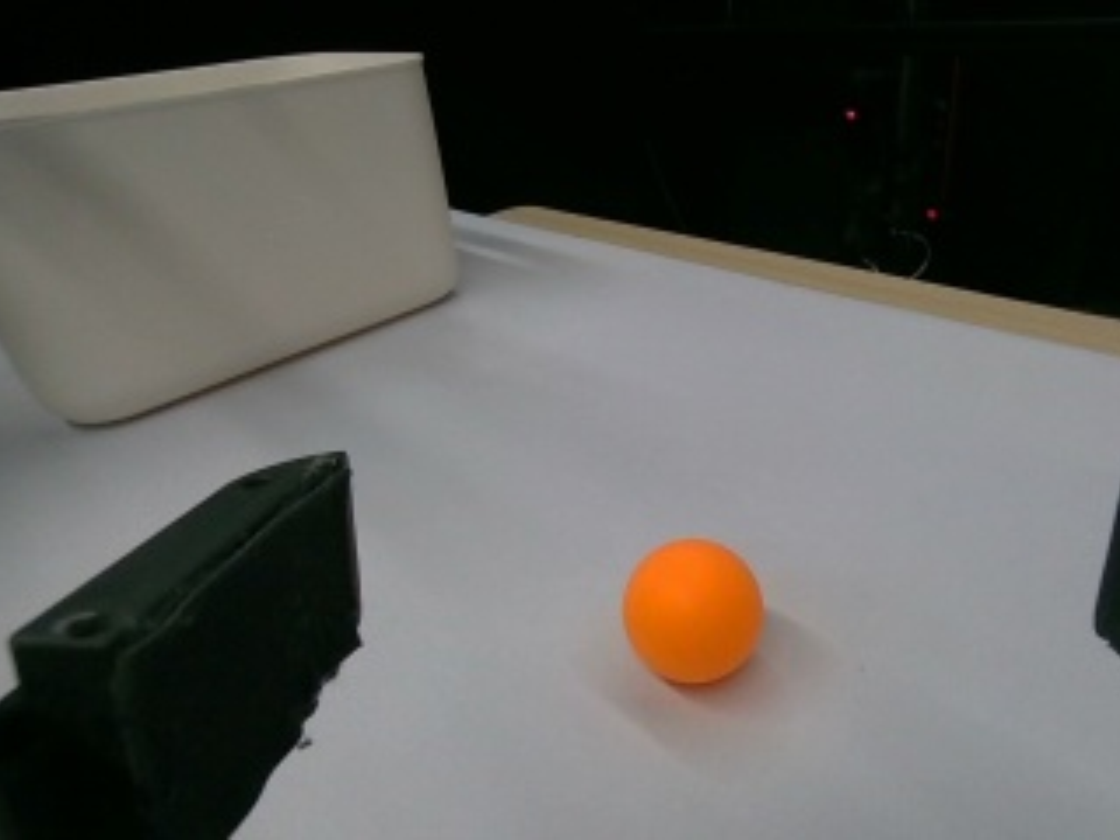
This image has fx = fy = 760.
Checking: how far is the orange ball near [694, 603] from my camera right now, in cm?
20.1 cm.
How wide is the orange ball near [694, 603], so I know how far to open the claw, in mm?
38 mm.
